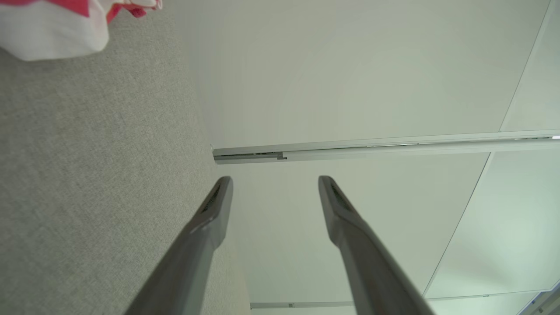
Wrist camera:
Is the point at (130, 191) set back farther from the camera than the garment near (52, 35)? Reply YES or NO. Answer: YES
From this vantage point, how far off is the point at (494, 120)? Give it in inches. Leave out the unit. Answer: 26.3
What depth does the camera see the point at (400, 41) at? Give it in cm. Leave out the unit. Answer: 58.1
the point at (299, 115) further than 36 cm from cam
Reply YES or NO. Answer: YES
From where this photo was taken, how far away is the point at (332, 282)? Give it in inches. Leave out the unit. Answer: 44.2
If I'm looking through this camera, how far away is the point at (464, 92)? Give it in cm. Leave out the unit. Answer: 63.3
